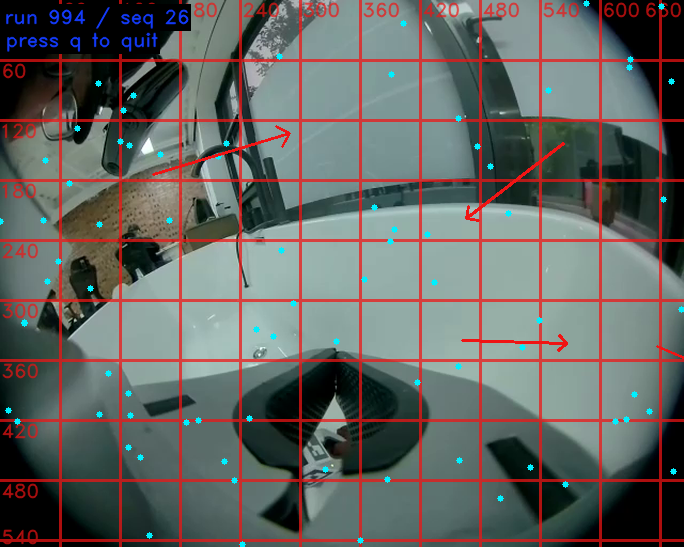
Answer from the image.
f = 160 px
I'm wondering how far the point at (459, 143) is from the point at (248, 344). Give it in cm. 115.3 cm
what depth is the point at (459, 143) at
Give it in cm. 37.4 cm
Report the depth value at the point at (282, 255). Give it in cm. 42.2 cm
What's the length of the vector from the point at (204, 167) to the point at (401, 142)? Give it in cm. 247.1 cm
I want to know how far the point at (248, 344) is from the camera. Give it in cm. 65.5 cm
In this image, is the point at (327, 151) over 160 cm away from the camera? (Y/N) N
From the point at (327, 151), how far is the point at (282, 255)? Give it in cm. 69.5 cm
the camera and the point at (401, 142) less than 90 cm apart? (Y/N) Y
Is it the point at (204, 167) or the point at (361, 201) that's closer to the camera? The point at (361, 201)
